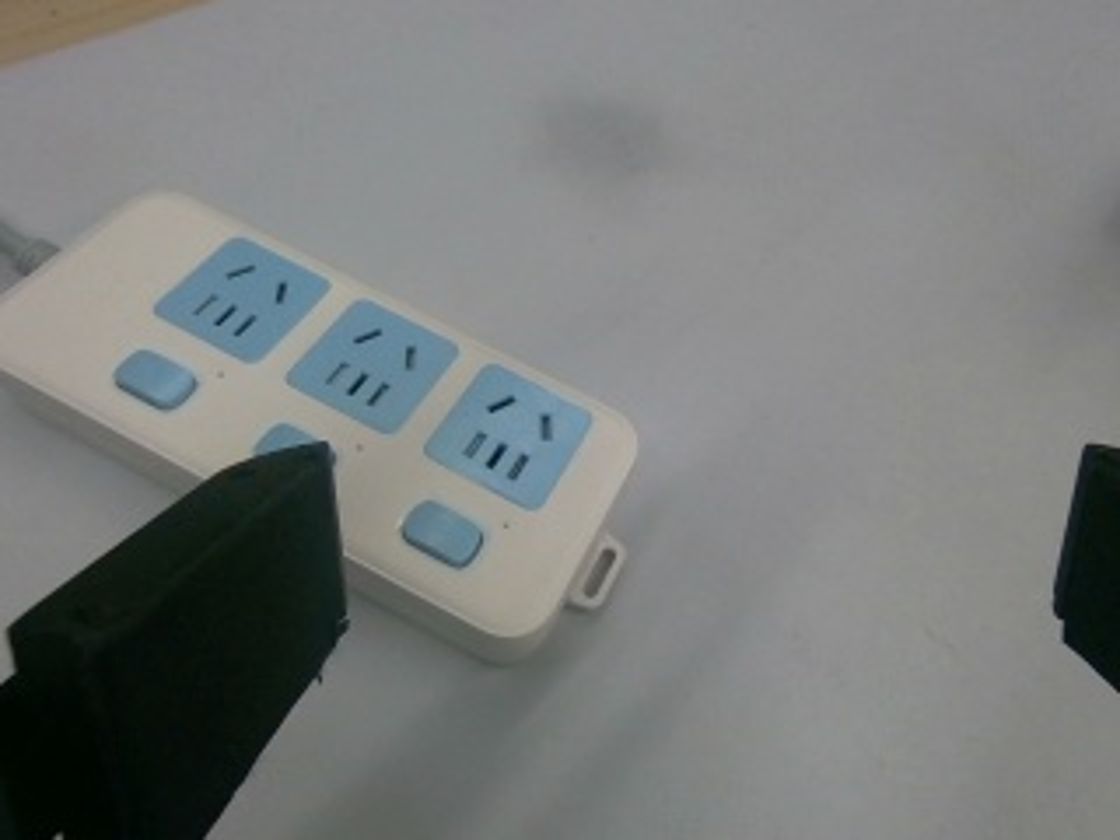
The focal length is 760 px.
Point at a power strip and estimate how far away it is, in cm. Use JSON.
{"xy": [309, 407], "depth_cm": 19.4}
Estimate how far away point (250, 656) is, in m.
0.071
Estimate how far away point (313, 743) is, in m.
0.181
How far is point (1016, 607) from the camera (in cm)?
23.5
